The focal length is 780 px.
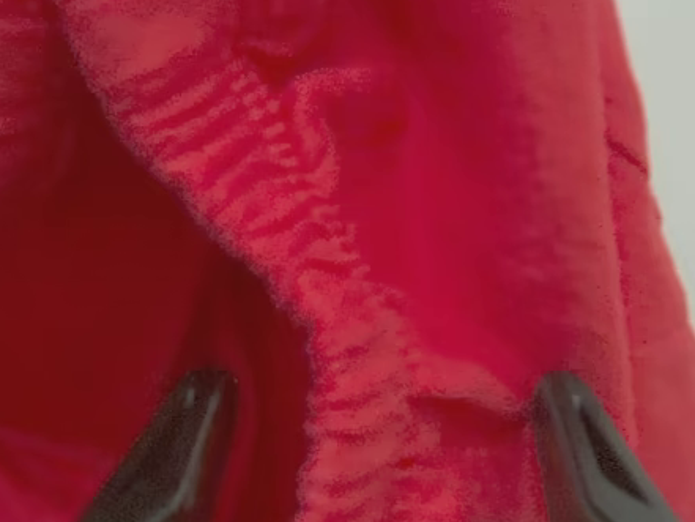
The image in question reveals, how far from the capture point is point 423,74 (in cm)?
10.8

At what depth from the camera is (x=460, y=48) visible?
10.5 cm

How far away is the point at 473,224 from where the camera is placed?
10.8 centimetres

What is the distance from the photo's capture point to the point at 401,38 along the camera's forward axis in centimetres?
10.9

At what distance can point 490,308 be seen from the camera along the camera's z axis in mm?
108

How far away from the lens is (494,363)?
108 millimetres

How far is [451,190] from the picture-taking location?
10.9 centimetres

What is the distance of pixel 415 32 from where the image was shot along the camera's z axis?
0.108 metres
